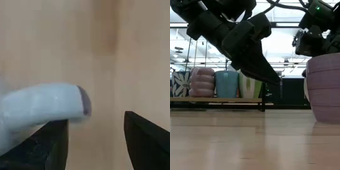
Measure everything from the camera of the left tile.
**Question:** Does the surface at 121,5 lie farther from the camera than the pale handle near 45,104?
**Answer:** yep

**Question:** Checking: how far is the surface at 63,65 from my camera right now? Report lengths in cm.
**Answer:** 16.8

**Question:** depth of the surface at 48,21
Report lengths in cm.
**Answer:** 17.8

**Question:** Give the depth of the surface at 21,71 relative to the camera. Report lengths in cm.
**Answer:** 17.2

